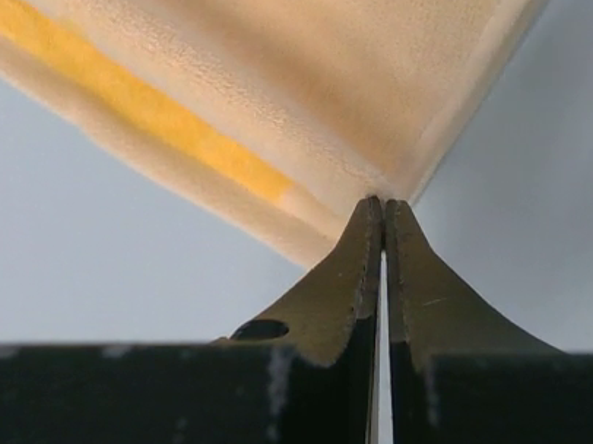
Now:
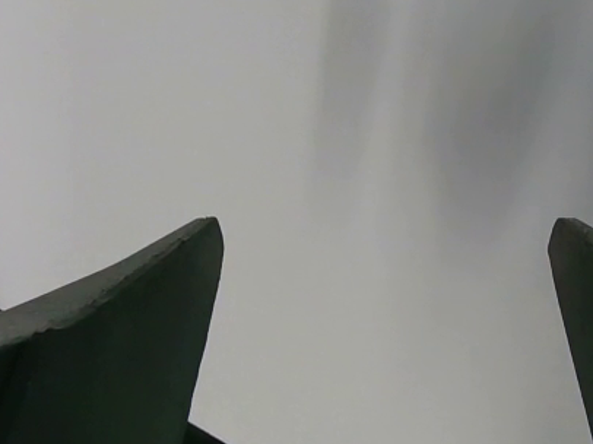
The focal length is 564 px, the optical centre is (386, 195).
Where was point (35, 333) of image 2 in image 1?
on the gripper
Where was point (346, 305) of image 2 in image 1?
[174, 313]
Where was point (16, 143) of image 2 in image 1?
out of view
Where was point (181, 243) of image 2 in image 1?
on the gripper
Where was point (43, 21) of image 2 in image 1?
out of view
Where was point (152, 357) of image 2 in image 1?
on the gripper
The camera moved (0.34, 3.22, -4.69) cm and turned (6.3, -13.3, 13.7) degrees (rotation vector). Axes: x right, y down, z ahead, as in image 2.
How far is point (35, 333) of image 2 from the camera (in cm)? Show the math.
In image 1: it moves with the camera, so can't triangulate
Estimated depth ≈ 6.9 cm
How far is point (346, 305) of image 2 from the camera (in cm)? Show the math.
In image 1: (174, 313)
Lens distortion: small
Corrected for the turn = (174, 313) rotated by (-6.3, 13.3, -13.7) degrees = (348, 402)
Shift in y = 402 - 305 = 97 px
Pixels from centre = 402 - 195 = 207 px
Depth = (focal length · move down - pixels from centre · move ahead) / shift = (564 · 3.22 - 207 · (-4.69)) / 97 = (1816.08 - (-970.83)) / 97 = 2786.91 / 97 = 28.7 cm
